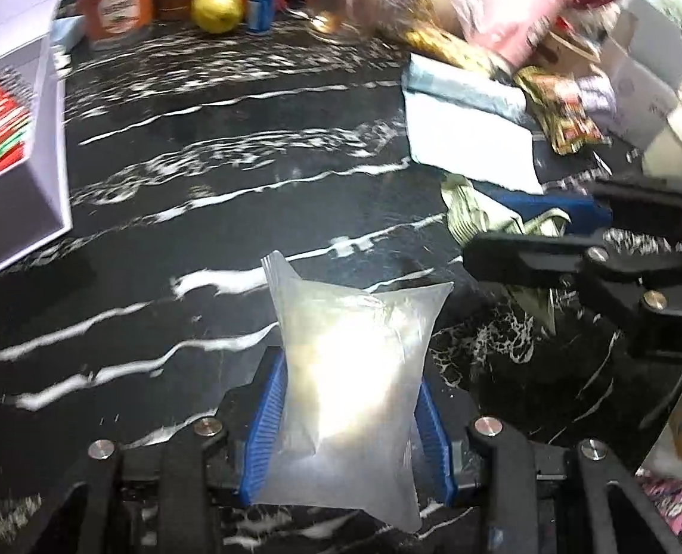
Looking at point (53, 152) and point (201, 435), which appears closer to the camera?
point (201, 435)

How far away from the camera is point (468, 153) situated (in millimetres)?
252

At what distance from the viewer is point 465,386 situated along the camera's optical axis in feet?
0.539

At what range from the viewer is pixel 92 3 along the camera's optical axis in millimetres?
229

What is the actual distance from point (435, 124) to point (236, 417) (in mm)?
259

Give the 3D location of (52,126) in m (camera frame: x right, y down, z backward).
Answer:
(-0.209, -0.106, -0.186)

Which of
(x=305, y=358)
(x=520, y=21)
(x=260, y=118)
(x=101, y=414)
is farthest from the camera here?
(x=520, y=21)

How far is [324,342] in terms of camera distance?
107 millimetres

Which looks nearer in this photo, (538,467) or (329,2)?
(538,467)

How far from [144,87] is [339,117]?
6.79 inches

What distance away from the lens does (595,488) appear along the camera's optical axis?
0.052 m

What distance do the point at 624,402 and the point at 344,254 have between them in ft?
0.649

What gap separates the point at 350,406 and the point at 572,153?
334 millimetres

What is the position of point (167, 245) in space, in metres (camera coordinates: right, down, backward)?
(-0.092, -0.016, -0.178)

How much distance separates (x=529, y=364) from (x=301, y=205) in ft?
0.506

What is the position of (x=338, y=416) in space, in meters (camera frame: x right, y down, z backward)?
(-0.001, 0.038, -0.096)

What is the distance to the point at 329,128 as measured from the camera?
24.5 centimetres

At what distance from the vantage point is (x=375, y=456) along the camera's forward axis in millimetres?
90

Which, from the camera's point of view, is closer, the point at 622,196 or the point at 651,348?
the point at 651,348

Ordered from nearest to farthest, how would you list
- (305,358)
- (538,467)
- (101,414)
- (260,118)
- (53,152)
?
1. (538,467)
2. (305,358)
3. (101,414)
4. (53,152)
5. (260,118)

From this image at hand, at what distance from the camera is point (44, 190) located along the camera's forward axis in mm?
143

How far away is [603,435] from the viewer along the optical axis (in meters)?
0.155

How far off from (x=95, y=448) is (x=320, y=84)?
0.965 ft
